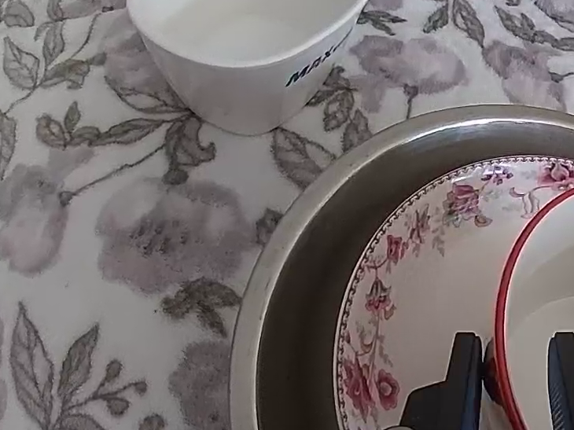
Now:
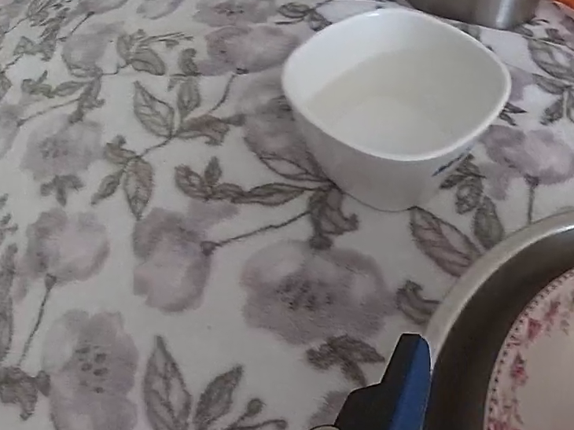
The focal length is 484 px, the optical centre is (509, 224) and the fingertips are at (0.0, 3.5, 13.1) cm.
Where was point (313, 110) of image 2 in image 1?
[165, 34]
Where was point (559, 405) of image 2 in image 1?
[439, 341]
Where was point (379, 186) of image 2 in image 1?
[238, 108]
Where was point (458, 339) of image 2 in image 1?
[303, 264]
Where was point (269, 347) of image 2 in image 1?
[124, 300]
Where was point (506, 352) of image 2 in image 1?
[359, 277]
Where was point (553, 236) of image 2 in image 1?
[420, 139]
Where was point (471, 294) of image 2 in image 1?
[317, 210]
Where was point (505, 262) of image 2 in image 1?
[358, 171]
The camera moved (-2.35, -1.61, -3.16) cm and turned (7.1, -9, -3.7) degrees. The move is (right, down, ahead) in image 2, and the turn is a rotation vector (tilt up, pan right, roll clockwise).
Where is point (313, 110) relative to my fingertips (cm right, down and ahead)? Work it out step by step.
In image 1: (165, 34)
Lens distortion: too large to triangulate
Depth by eye ≈ 25.2 cm
Right of the camera ≈ -11.1 cm
Down from the camera ≈ -6.4 cm
Offset = (right, down, depth) − fingertips = (-11.1, -6.4, 25.2) − (0.0, 3.5, 13.1) = (-11.1, -9.9, 12.1) cm
If I closed now, would that point be between the fingertips? no
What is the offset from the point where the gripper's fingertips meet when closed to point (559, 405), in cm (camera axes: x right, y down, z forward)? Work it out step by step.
In image 1: (439, 341)
Lens distortion: too large to triangulate
Depth by eye ≈ 19.2 cm
Right of the camera ≈ 2.1 cm
Down from the camera ≈ 7.6 cm
Offset = (right, down, depth) − fingertips = (2.1, 7.6, 19.2) − (0.0, 3.5, 13.1) = (2.1, 4.1, 6.1) cm
If I closed now, would that point be between the fingertips? no
